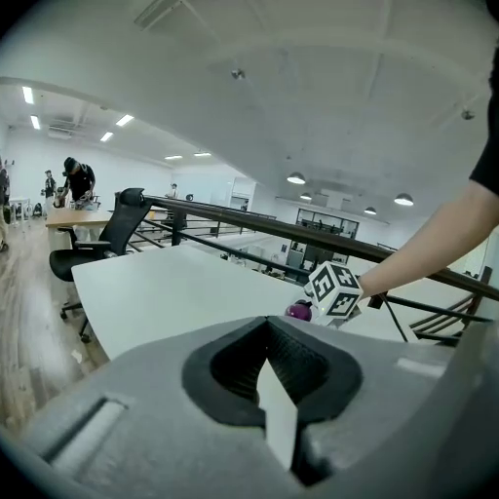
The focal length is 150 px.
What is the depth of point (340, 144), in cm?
323.1
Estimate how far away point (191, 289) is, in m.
0.449
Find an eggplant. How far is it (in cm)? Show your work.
Location: (296, 313)
Edge pixels: (288, 306), (311, 312)
Size in pixels = sqrt((311 - 288)^2 + (312 - 306)^2) = 24 px
Actual size ≈ 5.2 cm
Distance from the camera = focal length * actual size / size in pixels = 150 * 5.2 / 24 = 32.5 cm
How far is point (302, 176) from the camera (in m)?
3.791
